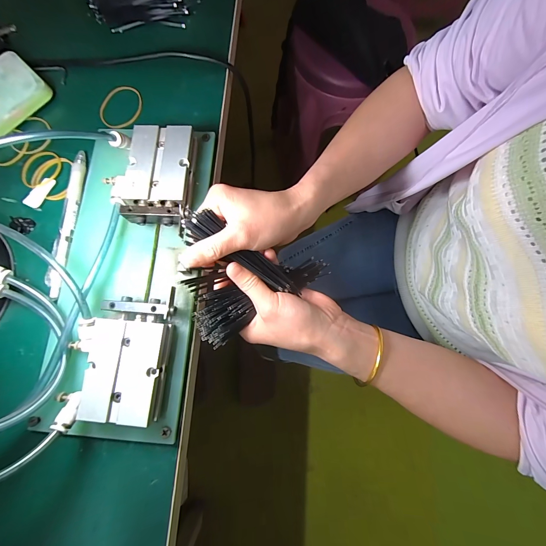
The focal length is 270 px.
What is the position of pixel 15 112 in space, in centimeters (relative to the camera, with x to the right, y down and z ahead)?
(-26.5, -16.5, 27.7)

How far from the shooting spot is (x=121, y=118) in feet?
0.940

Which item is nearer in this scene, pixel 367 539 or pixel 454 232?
pixel 454 232

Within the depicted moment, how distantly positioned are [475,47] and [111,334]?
1.172 feet

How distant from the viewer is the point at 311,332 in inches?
8.68

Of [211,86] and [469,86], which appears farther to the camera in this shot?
[211,86]

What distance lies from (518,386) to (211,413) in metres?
0.862

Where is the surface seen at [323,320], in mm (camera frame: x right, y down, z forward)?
(43, 40, 226)

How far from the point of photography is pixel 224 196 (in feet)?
0.731

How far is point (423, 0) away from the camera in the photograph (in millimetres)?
1251

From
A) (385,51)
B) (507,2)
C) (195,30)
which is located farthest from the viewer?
(385,51)

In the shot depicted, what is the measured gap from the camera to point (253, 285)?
0.230 m

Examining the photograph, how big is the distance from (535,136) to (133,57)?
367mm

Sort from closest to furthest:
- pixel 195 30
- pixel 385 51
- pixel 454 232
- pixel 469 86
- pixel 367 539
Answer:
pixel 469 86, pixel 454 232, pixel 195 30, pixel 385 51, pixel 367 539

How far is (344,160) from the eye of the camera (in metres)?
0.252

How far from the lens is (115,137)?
235 mm

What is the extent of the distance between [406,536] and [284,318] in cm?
140.3

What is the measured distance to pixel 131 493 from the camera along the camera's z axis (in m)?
0.207

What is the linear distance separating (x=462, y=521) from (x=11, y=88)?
1578 millimetres

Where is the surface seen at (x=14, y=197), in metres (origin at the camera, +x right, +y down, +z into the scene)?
(-0.259, -0.076, 0.270)

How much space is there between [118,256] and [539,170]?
12.48 inches

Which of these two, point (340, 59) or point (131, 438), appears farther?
point (340, 59)

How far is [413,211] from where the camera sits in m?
0.406
